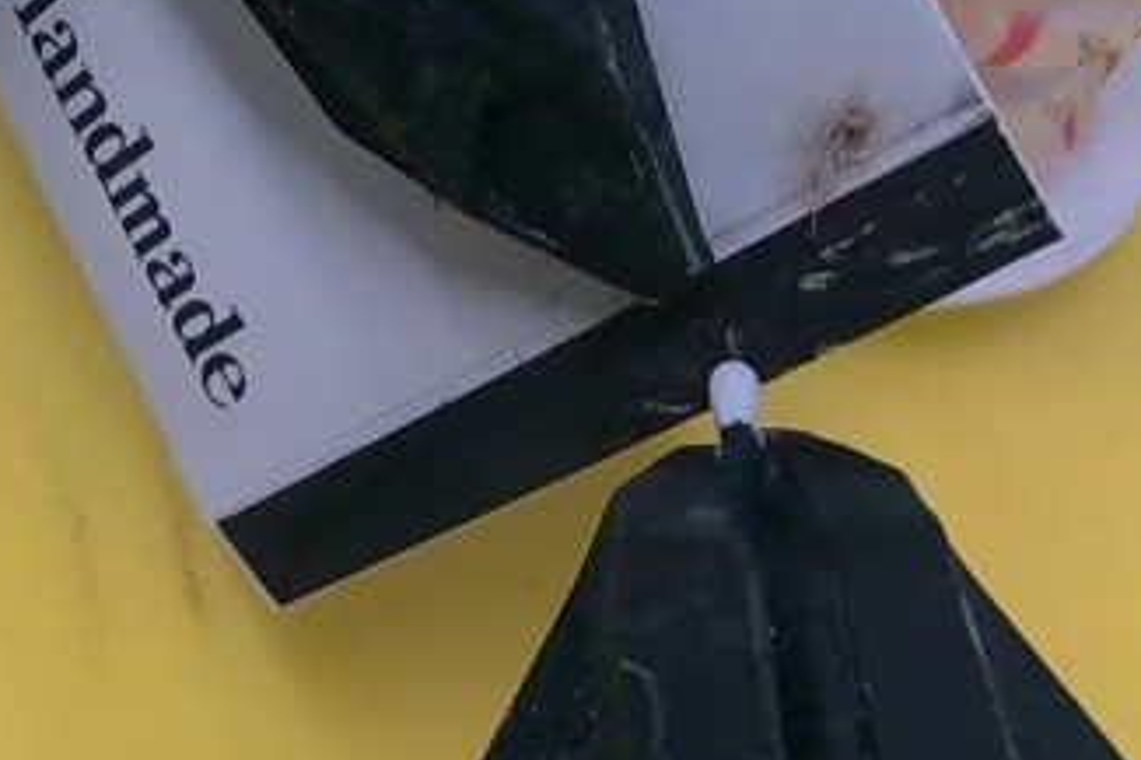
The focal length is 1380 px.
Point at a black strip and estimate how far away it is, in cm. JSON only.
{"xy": [953, 215], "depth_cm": 10.6}
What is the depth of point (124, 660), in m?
0.155
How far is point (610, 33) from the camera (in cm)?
10.5
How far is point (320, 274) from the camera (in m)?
0.130
